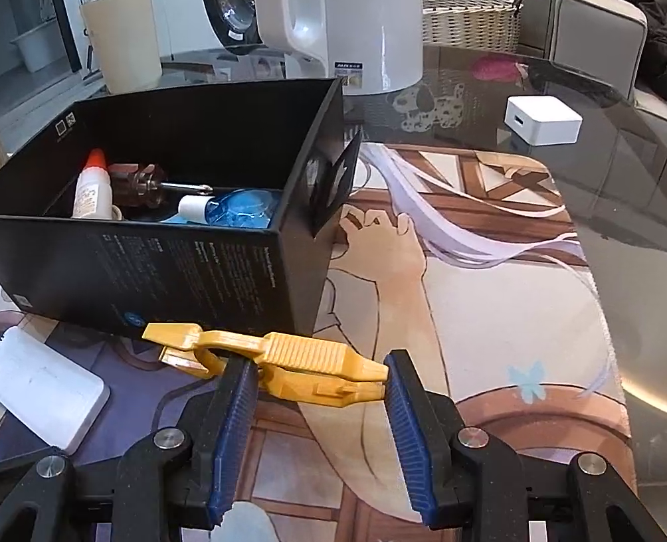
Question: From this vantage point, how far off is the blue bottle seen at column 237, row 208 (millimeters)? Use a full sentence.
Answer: The camera is separated from the blue bottle seen at column 237, row 208 by 182 millimeters.

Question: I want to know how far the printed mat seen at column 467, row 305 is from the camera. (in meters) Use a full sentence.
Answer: The range from the camera to the printed mat seen at column 467, row 305 is 0.177 meters.

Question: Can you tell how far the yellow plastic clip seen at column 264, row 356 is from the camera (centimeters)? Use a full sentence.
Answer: The yellow plastic clip seen at column 264, row 356 lies at roughly 11.0 centimeters from the camera.

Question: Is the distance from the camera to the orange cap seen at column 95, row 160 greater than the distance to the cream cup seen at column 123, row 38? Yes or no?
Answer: no

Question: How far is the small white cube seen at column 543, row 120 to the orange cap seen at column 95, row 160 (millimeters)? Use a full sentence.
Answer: A string stretched from the small white cube seen at column 543, row 120 to the orange cap seen at column 95, row 160 would measure 313 millimeters.

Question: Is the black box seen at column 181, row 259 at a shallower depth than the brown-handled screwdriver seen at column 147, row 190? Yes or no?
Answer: yes

